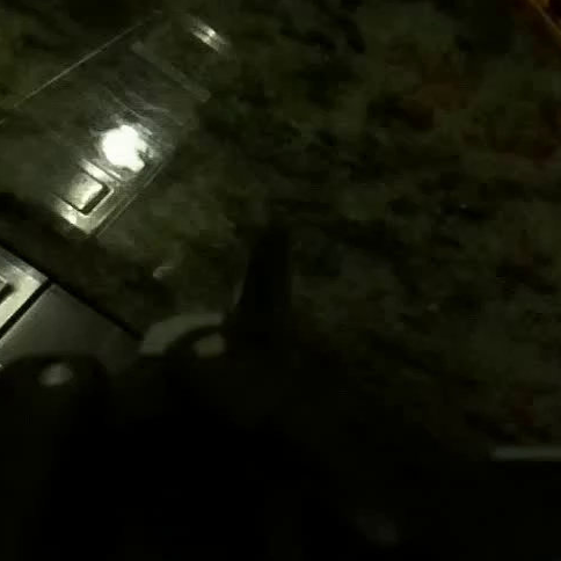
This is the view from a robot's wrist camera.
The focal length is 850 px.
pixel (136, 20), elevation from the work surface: 0.000 metres.
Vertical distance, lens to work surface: 0.312 metres.
